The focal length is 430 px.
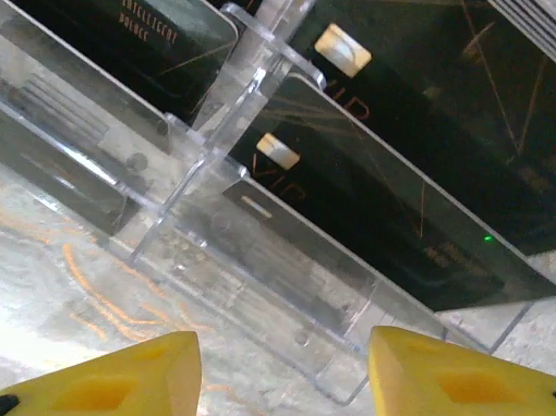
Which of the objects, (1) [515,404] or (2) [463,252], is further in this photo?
(2) [463,252]

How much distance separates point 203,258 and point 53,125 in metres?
0.08

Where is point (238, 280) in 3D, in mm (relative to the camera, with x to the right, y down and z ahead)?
(-17, 31, 186)

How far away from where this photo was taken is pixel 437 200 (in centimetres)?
10.0

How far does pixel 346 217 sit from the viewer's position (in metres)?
0.12

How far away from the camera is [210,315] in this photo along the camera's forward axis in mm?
187

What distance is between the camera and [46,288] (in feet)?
0.58

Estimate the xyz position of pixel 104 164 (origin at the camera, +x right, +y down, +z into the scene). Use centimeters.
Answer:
(-7.2, -1.8, 17.5)

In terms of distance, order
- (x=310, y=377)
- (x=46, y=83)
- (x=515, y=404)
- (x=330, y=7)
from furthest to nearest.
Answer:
(x=310, y=377), (x=46, y=83), (x=330, y=7), (x=515, y=404)

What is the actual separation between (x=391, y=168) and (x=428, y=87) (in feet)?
0.06

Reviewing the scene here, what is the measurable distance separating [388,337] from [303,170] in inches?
1.92

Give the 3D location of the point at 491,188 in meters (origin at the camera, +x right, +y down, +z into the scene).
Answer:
(0.053, -0.005, 0.105)

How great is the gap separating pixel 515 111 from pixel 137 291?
0.15 metres

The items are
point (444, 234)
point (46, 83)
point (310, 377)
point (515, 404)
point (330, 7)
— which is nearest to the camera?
point (515, 404)

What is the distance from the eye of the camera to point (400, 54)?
3.43 inches

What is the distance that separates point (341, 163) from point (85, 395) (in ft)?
0.24

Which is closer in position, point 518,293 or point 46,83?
point 518,293

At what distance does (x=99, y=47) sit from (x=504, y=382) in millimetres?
119

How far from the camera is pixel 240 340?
7.47 inches

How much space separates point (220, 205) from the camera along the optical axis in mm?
182

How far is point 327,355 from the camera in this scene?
0.641 ft

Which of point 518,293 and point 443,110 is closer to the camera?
point 443,110

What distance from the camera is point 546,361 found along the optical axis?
21.0cm
